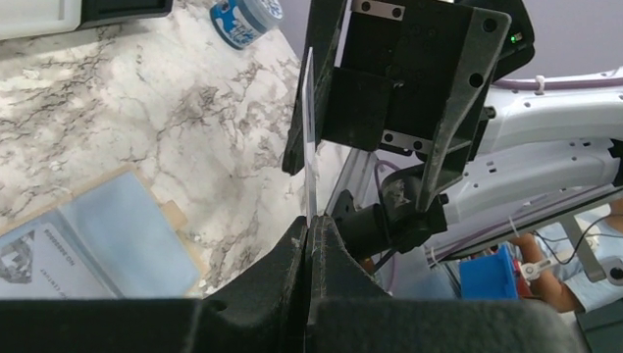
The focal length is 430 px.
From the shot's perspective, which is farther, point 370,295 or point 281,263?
point 281,263

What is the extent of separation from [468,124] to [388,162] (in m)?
0.589

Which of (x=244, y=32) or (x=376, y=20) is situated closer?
(x=376, y=20)

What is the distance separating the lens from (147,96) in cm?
38.1

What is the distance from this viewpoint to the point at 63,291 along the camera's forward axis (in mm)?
239

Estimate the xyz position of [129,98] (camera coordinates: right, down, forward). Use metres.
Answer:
(-0.151, -0.065, 0.361)

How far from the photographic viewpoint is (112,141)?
32.6cm

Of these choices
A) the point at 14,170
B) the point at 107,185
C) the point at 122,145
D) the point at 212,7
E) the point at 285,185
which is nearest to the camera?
the point at 14,170

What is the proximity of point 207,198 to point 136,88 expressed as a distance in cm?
11.3

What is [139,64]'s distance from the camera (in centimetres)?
38.9

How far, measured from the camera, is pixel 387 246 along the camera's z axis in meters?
0.535

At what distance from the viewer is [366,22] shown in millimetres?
263

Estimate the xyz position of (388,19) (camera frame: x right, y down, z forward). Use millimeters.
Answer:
(47, -96, 257)

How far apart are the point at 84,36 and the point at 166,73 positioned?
82 mm

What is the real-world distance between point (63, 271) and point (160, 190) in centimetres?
11.1

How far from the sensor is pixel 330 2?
0.247 meters

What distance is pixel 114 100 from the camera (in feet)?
1.132

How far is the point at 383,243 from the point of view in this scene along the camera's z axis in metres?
0.532

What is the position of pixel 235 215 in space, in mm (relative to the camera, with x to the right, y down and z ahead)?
(-72, 37, 413)

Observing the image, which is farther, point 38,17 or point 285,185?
point 285,185

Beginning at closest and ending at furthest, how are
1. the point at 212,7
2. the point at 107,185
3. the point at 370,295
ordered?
the point at 370,295
the point at 107,185
the point at 212,7

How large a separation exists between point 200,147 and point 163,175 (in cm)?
6.5

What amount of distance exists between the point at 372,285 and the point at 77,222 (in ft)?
0.775
